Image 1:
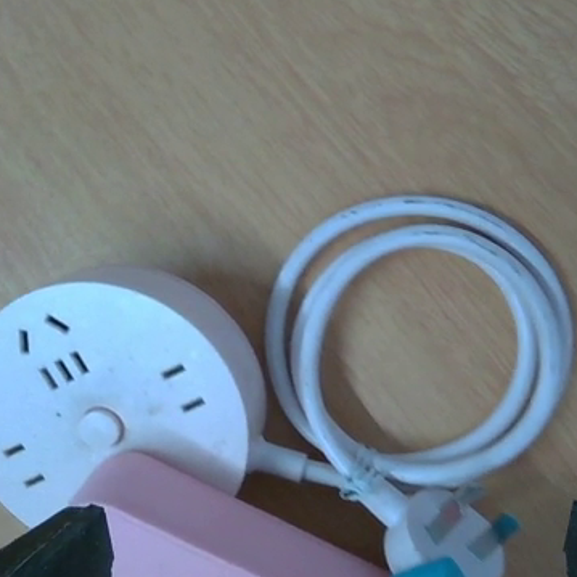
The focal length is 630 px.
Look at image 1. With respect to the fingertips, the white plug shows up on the right side of the frame.
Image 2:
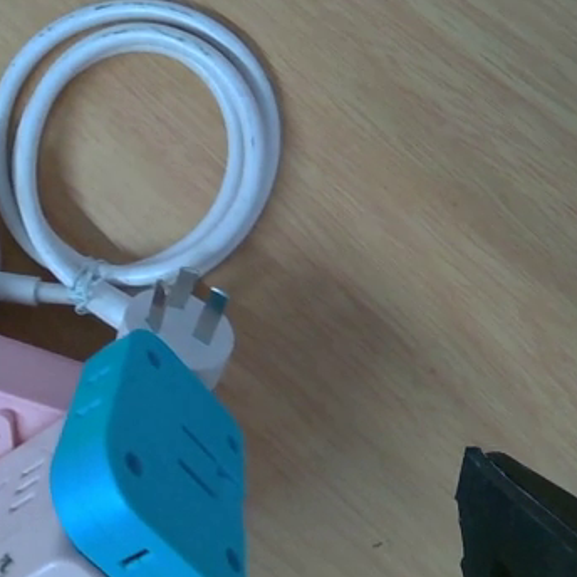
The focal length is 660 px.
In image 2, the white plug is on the left.
